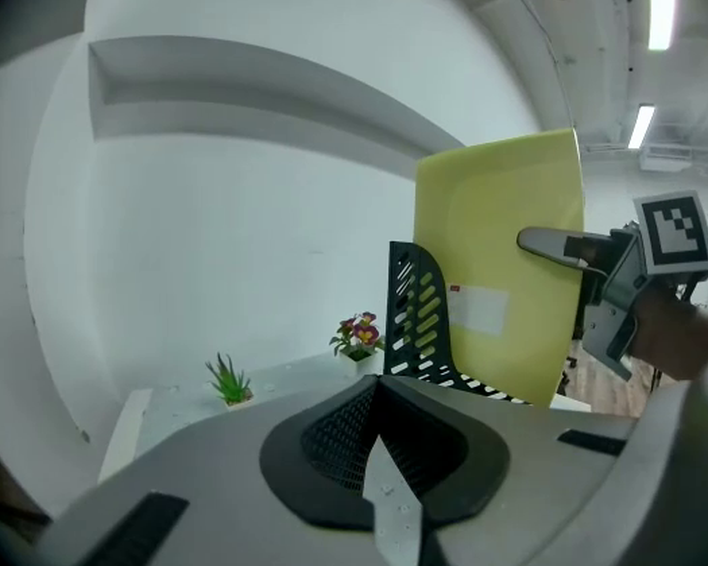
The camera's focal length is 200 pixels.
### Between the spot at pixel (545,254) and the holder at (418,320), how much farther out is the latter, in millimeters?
135 mm.

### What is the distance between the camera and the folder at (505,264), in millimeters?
196 mm.

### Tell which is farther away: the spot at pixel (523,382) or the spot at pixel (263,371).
The spot at pixel (263,371).

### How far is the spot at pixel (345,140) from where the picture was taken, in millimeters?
560 mm.

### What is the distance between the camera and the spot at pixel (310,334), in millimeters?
586 mm.

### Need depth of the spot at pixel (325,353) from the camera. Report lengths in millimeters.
582 mm.

